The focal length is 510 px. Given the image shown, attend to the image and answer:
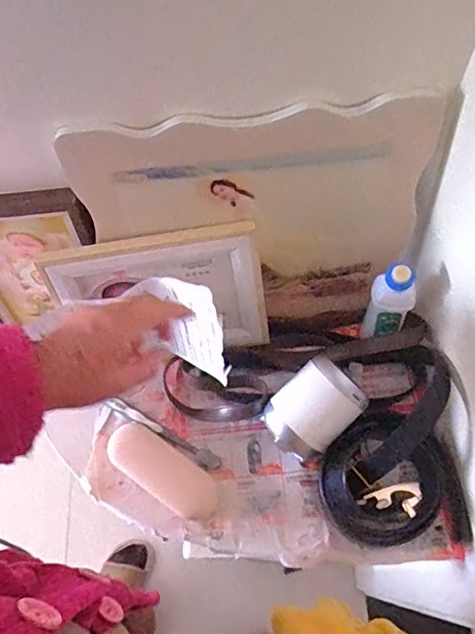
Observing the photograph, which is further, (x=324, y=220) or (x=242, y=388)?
(x=242, y=388)

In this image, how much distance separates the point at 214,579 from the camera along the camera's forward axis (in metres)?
1.154

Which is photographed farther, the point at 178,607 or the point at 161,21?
the point at 178,607

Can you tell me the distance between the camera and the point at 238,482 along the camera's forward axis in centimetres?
53.7

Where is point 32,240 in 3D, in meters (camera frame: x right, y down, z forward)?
(-0.205, -0.076, 0.508)

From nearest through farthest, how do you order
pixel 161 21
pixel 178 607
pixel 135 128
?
pixel 161 21 < pixel 135 128 < pixel 178 607

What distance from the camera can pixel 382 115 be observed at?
41.4 centimetres

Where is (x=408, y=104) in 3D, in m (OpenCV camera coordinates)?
(0.138, -0.171, 0.411)

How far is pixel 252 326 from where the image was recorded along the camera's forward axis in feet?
1.916

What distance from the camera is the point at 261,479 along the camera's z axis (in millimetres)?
538

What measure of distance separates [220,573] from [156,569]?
0.148m

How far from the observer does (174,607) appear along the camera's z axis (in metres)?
1.146

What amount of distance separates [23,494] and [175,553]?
1.211 feet

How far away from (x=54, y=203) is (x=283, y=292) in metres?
0.253

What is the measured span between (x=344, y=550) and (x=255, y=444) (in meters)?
0.135

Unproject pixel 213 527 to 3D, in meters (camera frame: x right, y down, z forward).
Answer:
(-0.024, 0.214, 0.518)

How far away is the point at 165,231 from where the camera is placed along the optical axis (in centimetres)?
48.3

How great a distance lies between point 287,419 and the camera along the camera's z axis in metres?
0.506

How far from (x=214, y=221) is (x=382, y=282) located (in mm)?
171

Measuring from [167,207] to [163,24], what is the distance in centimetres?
16.5

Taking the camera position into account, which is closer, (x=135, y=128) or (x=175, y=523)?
(x=135, y=128)

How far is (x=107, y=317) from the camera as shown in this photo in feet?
1.313

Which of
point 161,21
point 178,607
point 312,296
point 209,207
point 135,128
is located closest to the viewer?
point 161,21
